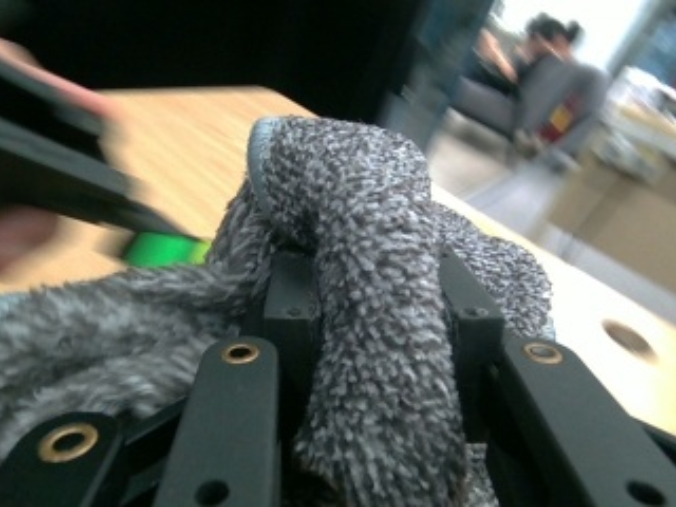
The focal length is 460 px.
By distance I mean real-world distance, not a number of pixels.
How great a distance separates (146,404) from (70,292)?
1.13 inches

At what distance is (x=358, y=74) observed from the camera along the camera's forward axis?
1389 mm

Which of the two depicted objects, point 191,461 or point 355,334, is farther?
point 355,334

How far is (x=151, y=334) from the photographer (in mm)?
94

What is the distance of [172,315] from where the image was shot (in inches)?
3.79

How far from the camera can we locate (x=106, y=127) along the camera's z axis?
153mm

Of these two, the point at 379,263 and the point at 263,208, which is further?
the point at 263,208

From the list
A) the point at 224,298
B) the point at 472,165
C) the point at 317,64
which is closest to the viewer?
the point at 224,298

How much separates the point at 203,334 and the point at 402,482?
0.051 meters

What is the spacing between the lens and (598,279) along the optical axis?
1536mm

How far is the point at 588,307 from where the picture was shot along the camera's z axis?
44.8 cm

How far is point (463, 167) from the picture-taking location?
275.5cm

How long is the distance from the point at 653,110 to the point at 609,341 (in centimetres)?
144.1

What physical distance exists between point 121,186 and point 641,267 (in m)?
1.650

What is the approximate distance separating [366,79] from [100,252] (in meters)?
1.244

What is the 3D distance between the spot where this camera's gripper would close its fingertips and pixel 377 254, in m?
0.036

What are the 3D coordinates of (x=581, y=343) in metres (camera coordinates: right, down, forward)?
(0.206, 0.076, 0.392)

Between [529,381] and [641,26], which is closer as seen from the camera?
[529,381]

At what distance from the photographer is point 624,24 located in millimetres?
3151

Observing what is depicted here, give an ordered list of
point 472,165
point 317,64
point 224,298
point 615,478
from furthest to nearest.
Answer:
point 472,165 → point 317,64 → point 224,298 → point 615,478

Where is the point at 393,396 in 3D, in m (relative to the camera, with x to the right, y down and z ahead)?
(0.008, 0.021, 0.067)

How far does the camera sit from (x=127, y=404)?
83mm

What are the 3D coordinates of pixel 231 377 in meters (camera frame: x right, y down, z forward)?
(-0.015, 0.017, 0.063)

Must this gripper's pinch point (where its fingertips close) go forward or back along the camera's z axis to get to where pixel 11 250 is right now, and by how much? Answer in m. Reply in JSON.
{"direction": "forward", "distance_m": 0.028}

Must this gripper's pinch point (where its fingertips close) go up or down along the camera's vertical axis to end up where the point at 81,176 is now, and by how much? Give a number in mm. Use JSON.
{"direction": "up", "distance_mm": 30}

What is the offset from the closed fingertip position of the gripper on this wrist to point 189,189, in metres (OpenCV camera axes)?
(-0.132, -0.061, 0.272)

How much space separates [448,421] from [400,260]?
0.084 ft
